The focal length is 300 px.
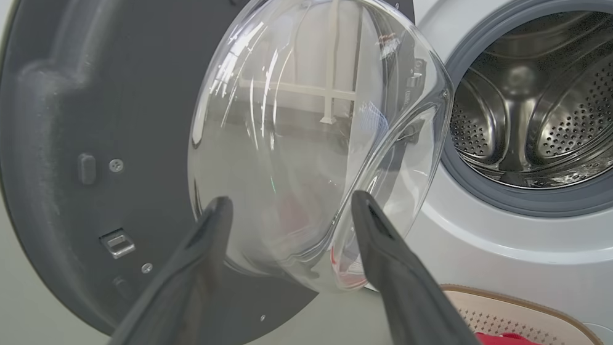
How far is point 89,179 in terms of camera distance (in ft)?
0.417

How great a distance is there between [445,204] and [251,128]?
433 mm

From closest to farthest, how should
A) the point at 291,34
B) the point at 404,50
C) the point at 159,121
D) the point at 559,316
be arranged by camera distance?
1. the point at 159,121
2. the point at 291,34
3. the point at 404,50
4. the point at 559,316

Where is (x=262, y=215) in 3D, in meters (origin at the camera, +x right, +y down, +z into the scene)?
(-0.028, 0.028, 0.195)

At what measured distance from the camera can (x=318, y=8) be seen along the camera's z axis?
196mm

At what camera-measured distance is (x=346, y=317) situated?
608 mm

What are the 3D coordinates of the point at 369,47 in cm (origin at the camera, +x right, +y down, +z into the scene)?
(4.9, -9.7, 22.8)

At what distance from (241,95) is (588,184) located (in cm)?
52.3

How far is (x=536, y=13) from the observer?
348 millimetres

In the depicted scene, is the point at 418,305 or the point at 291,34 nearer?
the point at 418,305

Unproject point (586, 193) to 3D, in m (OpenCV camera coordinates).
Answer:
(0.400, 0.030, 0.428)

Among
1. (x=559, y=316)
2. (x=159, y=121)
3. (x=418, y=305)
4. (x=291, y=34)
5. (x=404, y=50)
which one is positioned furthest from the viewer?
(x=559, y=316)

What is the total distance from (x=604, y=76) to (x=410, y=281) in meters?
0.748

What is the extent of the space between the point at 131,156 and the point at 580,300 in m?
0.635

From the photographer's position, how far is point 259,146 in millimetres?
188

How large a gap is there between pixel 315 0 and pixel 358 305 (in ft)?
1.933

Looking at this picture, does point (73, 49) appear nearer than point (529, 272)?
Yes

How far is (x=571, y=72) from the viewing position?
0.570 metres

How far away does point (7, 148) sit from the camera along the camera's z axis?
109 millimetres

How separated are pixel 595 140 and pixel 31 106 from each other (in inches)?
33.01

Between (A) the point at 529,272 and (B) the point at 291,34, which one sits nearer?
(B) the point at 291,34

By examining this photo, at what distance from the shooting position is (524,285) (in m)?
0.497

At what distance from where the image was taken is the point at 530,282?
0.491 m
